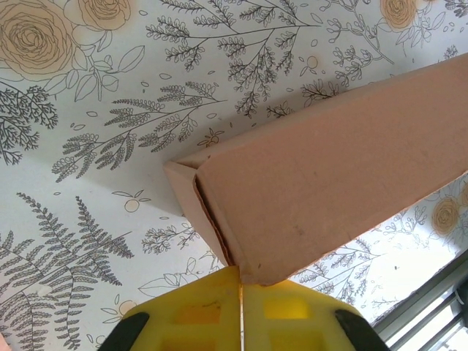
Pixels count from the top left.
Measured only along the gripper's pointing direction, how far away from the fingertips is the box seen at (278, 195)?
0.4 in
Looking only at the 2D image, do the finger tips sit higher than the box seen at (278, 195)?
no
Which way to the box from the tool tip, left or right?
right
